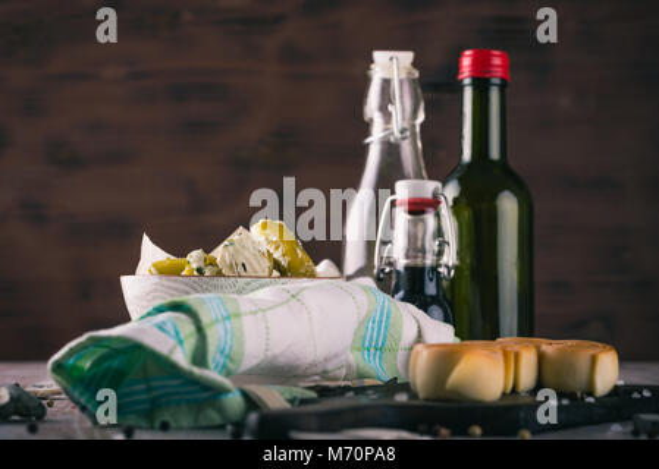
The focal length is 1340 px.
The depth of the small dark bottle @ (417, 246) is 1040 millimeters.
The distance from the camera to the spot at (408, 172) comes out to 1172 millimeters.
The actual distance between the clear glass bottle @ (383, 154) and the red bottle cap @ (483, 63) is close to 124 millimeters.
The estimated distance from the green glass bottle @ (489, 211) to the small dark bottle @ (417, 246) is 96 millimeters.
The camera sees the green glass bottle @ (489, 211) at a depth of 1106 millimeters.
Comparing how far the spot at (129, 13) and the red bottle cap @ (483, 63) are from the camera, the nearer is the red bottle cap @ (483, 63).
